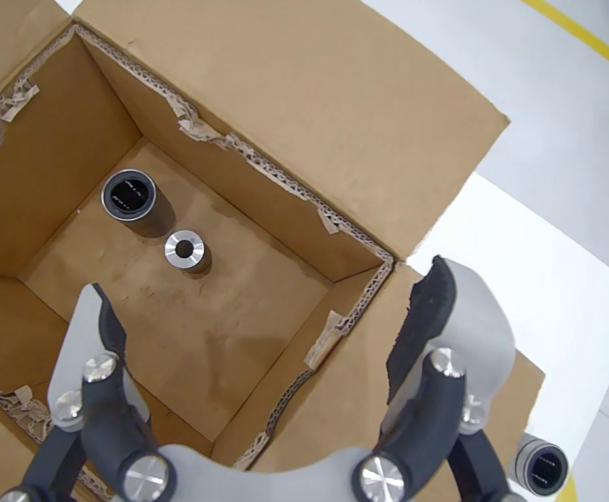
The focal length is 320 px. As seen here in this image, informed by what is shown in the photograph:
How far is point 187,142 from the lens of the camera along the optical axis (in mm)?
273

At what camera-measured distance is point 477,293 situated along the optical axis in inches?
3.57

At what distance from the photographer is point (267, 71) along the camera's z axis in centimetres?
21.2

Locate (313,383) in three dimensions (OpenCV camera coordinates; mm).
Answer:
(5, 86, 198)

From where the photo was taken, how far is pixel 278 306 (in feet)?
1.13

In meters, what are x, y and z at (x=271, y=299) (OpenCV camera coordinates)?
(-0.039, 0.054, 0.346)

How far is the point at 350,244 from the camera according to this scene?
0.763ft

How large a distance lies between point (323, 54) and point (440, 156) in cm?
10.4

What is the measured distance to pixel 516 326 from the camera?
0.38 m

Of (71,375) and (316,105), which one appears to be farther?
(316,105)

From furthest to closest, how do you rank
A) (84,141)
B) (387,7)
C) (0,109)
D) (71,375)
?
(387,7)
(84,141)
(0,109)
(71,375)

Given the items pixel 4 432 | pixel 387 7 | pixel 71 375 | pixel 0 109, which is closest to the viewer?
pixel 71 375

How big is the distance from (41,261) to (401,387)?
0.40 meters

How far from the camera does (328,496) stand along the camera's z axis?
0.05 meters

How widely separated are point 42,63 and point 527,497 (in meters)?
0.64

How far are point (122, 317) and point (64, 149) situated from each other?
177mm

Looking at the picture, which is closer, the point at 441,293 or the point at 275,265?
the point at 441,293

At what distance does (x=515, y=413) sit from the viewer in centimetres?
19.7

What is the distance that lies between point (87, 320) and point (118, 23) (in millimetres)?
232

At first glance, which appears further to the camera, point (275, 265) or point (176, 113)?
point (275, 265)

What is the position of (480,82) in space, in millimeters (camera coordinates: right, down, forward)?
(694, -664, 1267)

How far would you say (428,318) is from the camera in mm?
90

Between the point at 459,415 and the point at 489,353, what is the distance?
20 millimetres
